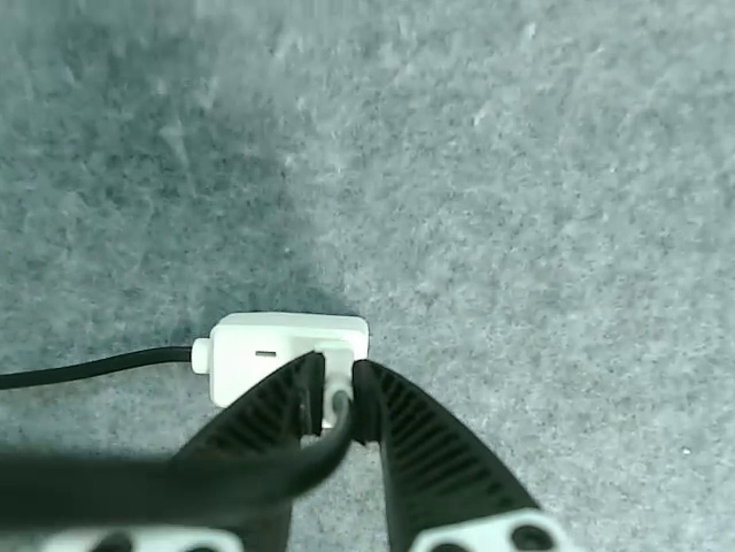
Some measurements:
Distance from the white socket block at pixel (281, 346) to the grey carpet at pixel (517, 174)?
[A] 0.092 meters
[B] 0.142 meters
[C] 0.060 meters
A
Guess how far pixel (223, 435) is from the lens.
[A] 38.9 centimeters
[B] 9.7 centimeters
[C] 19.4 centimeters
B
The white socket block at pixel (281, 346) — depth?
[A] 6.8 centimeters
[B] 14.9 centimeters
B
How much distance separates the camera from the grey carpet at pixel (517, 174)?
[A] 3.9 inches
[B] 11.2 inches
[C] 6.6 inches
C
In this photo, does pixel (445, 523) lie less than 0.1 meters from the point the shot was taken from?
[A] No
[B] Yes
B
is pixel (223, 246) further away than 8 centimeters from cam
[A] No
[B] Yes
B
